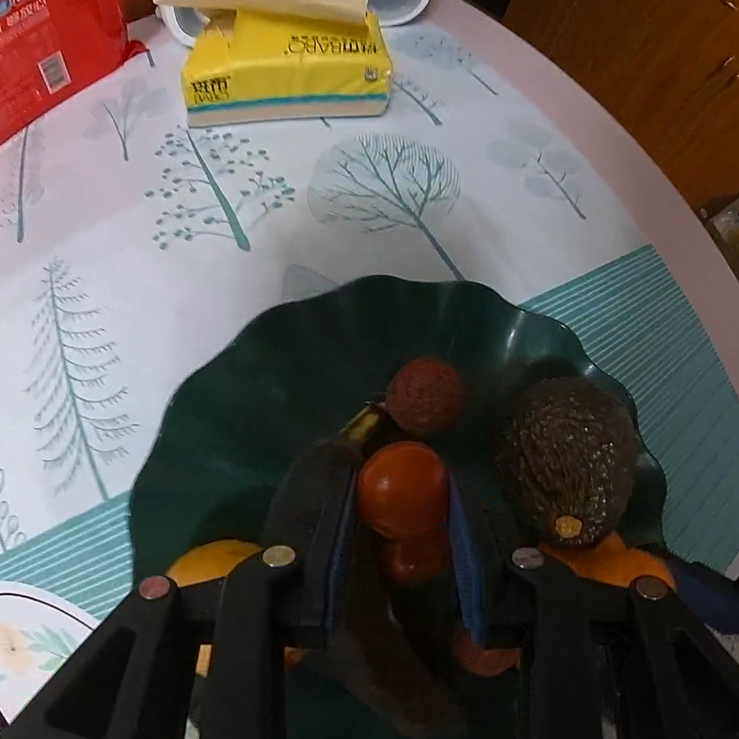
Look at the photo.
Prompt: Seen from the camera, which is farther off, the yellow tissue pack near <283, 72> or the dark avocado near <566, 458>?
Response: yellow tissue pack

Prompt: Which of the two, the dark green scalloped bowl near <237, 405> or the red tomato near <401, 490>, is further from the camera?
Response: dark green scalloped bowl

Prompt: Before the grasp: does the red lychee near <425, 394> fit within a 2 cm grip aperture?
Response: No.

